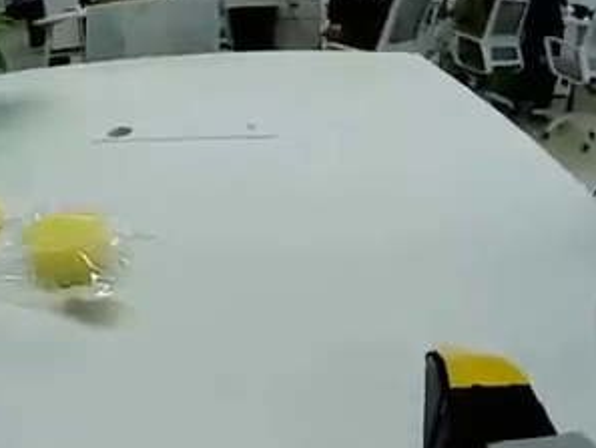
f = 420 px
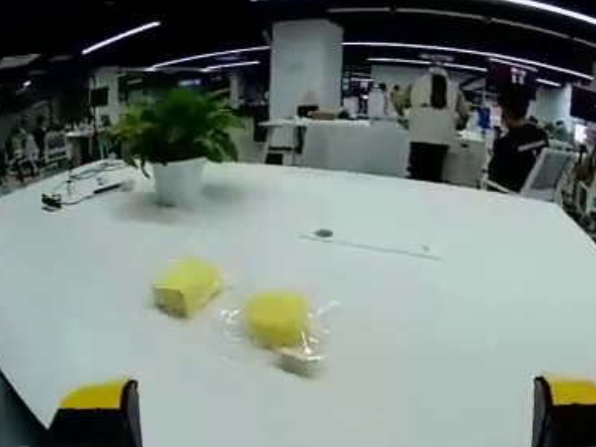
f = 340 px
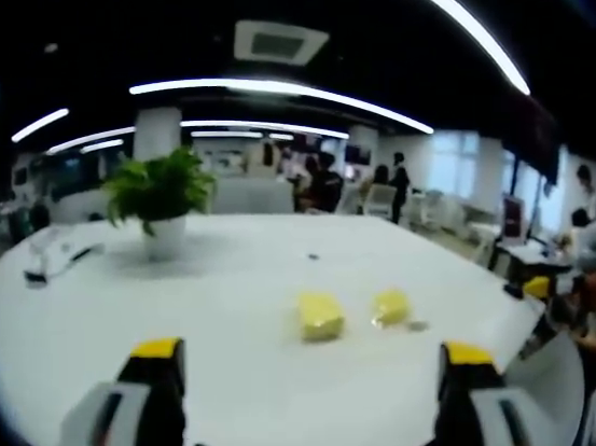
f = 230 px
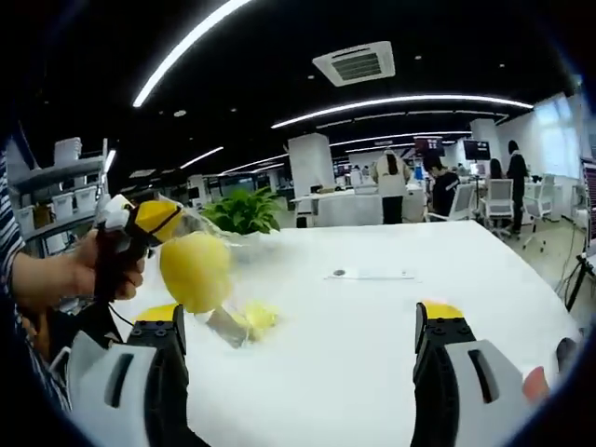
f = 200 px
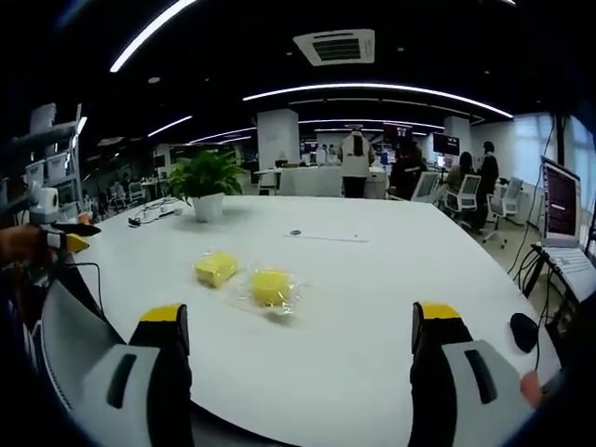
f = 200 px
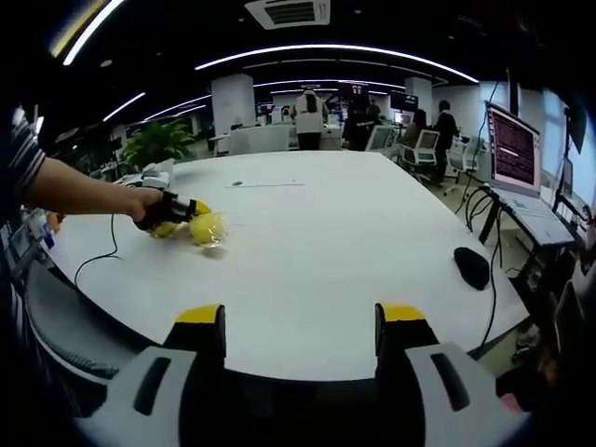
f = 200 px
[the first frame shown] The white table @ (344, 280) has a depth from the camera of 359 millimetres.
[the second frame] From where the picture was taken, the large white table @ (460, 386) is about 294 millimetres away.
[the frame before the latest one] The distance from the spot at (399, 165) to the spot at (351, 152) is 799 millimetres.
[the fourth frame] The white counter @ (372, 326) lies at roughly 342 millimetres from the camera.
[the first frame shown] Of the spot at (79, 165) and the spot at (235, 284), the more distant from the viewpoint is the spot at (79, 165).
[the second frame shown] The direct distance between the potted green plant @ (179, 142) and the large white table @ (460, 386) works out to 785 millimetres.
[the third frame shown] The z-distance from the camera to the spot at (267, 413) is 200 millimetres.
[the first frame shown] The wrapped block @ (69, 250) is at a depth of 321 millimetres.
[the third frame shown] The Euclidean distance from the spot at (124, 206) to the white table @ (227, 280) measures 345 millimetres.
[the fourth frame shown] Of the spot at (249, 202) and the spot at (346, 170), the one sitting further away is the spot at (346, 170).
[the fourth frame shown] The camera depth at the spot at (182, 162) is 4657 millimetres.
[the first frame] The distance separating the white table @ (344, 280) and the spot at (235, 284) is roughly 92 millimetres.
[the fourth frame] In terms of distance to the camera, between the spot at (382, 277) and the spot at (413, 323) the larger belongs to the spot at (382, 277).
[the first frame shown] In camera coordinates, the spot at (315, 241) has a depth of 401 millimetres.
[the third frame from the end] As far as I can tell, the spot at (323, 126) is 4714 millimetres from the camera.
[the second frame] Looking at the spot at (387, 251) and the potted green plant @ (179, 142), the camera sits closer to the spot at (387, 251).
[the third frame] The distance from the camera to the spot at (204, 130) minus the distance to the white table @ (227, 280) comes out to 4283 millimetres.
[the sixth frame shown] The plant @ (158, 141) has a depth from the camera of 643 millimetres.
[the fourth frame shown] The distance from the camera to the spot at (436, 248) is 598 millimetres.
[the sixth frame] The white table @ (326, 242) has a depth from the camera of 366 millimetres.
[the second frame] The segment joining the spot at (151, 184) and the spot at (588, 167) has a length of 2988 millimetres.
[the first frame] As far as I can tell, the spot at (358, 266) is 376 millimetres from the camera.
